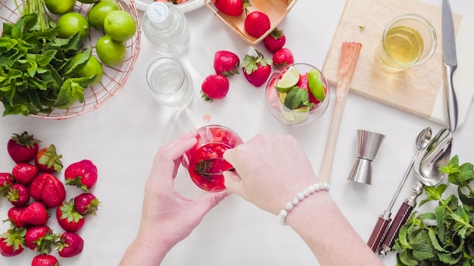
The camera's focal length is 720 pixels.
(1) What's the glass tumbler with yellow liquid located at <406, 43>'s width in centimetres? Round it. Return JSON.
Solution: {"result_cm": 8}
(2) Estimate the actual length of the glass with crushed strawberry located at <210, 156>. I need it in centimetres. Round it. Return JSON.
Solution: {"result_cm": 9}
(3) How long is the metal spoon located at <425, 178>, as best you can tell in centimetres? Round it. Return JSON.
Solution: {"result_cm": 21}
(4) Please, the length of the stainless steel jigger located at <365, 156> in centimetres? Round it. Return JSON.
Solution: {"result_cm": 8}
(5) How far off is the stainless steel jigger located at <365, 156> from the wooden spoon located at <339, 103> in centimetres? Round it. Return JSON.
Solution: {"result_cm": 9}
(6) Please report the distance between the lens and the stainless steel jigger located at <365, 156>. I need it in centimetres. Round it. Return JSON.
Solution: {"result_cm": 107}
